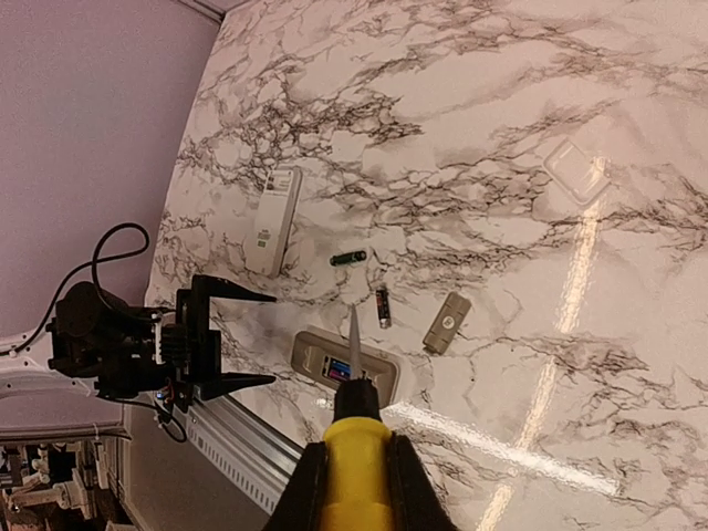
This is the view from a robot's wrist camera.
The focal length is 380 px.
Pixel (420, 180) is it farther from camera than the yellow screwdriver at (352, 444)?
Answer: yep
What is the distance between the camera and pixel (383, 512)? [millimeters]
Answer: I'd estimate 68 mm.
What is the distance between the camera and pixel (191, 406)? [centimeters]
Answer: The camera is 58.2 cm from pixel (191, 406).
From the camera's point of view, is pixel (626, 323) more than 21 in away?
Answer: nope
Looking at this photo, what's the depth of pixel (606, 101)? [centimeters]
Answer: Somewhere near 26.3 cm.
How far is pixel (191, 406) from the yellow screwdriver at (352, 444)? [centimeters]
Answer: Best guess: 59.6 cm.
